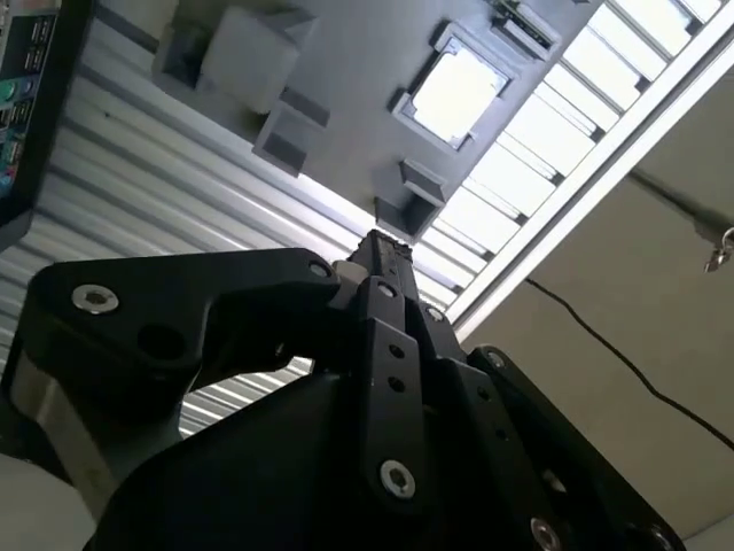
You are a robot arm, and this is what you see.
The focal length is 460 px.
Tell me how far into the scene the cpu at column 459, row 93 sits, measured from the camera. Measure in m. No need to be exact.
Answer:
about 0.29 m
Quick sanity check: the surface at column 420, row 35 more than 0.41 m out from the camera?
Answer:
nope
Checking: how far is the ribbed table at column 150, row 172 from my camera right now? Measure in m. No need to be exact.
Answer:
about 0.33 m
How far into the scene is the grey tray at column 345, row 69, counting from the camera? Measure in m. No need to be exact.
Answer:
about 0.29 m
The surface at column 260, row 286 — depth? Measure in m. No need to be exact.
Answer:
about 0.09 m
